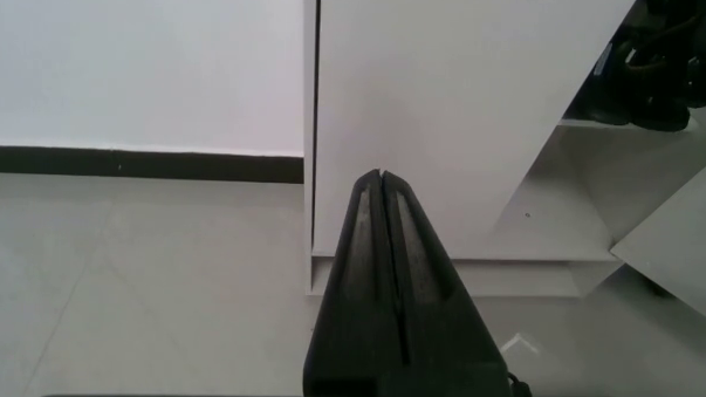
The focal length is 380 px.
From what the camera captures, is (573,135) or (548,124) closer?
(548,124)

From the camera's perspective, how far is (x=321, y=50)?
31.8cm

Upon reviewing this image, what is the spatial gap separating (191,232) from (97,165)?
0.235m

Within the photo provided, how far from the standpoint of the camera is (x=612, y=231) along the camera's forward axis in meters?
0.620

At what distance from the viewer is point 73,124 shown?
2.225 ft

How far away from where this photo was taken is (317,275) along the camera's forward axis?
65.2 centimetres

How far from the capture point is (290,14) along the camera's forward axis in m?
0.560

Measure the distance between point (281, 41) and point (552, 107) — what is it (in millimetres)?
404

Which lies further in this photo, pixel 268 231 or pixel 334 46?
pixel 268 231

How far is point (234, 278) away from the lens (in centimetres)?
65.7

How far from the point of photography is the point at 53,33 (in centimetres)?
56.7

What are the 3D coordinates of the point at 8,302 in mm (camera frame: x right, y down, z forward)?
(-549, 166, 596)

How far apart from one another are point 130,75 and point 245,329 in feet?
1.489

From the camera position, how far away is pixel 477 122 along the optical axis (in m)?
0.381

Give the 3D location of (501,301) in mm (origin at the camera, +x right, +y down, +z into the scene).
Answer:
(268, 186, 690)

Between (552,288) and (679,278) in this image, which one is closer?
(679,278)

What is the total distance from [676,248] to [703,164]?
125mm

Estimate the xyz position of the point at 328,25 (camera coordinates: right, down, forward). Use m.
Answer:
(-0.020, -0.138, 0.303)

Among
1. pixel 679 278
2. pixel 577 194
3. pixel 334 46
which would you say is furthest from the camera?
pixel 577 194

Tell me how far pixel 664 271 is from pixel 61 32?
95.7 centimetres

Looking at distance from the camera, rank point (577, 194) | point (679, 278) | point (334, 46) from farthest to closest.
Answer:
point (577, 194), point (679, 278), point (334, 46)

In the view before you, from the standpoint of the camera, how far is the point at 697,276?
20.09 inches

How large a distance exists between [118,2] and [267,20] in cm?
21.1
